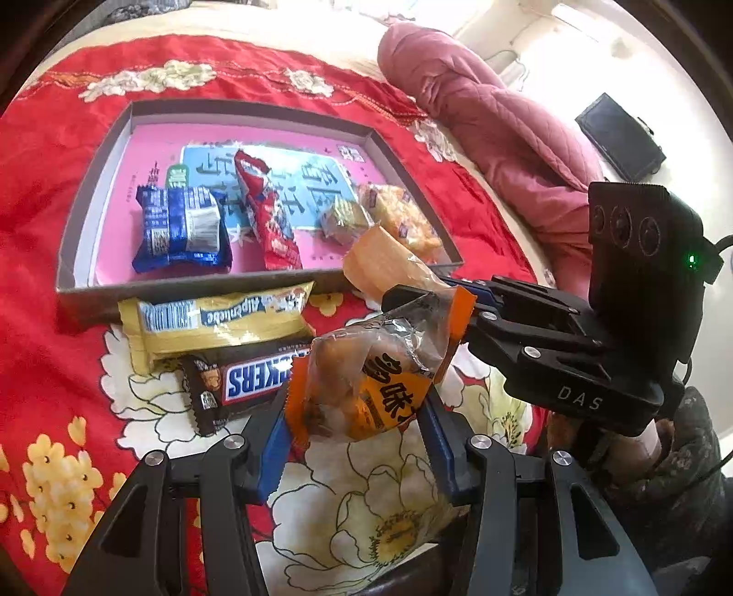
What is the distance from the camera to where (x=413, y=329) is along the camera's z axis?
0.101 m

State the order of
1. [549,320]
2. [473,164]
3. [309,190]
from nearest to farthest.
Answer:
1. [549,320]
2. [309,190]
3. [473,164]

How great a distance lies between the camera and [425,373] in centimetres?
9.8

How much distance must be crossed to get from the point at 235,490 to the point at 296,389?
1.74 inches

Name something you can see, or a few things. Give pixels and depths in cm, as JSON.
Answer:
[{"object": "small yellow-green packet", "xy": [344, 220], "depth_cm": 20.3}, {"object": "red packet", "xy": [268, 216], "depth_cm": 16.2}, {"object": "pink quilt", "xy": [495, 138], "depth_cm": 57.4}, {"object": "grey tray", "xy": [257, 281], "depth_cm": 14.2}, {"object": "orange cake packet", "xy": [367, 381], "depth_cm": 9.4}, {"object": "yellow Alpenliebe pack", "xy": [216, 317], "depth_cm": 12.8}]

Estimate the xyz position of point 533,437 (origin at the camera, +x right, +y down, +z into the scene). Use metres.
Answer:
(0.182, 0.130, 0.239)

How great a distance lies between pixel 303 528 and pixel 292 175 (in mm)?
271

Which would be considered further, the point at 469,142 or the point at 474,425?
the point at 469,142

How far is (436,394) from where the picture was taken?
0.104 metres

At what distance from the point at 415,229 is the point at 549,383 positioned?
0.178m

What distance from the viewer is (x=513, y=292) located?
0.147m

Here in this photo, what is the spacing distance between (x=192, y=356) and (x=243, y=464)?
75 mm

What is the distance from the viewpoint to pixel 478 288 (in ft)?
0.470

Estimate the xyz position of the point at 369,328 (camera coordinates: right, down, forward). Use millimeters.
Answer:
(3, 5, 99)

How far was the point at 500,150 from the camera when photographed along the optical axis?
1.872 ft

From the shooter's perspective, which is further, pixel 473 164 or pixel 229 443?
pixel 473 164

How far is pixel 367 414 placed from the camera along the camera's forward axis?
0.095 meters

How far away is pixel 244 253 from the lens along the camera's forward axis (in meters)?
0.174
